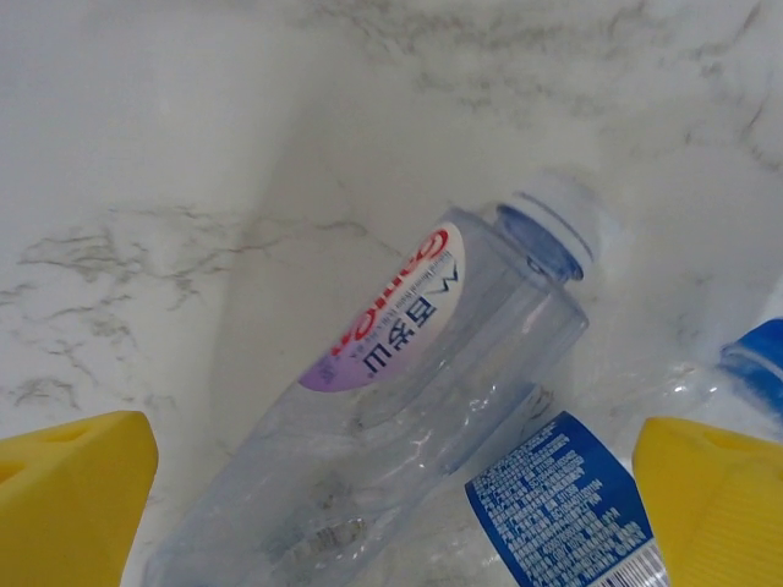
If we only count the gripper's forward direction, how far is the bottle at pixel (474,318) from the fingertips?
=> 3.9 cm
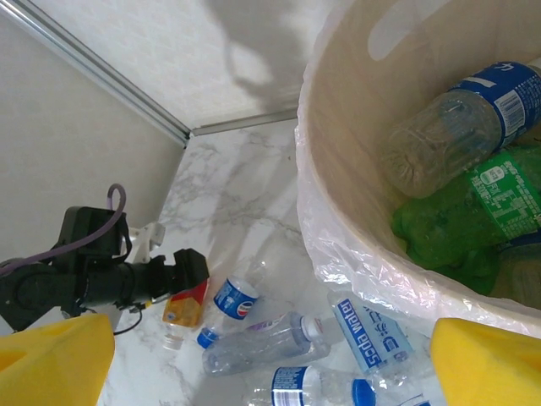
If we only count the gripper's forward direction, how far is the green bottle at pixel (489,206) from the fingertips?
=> 14.3 cm
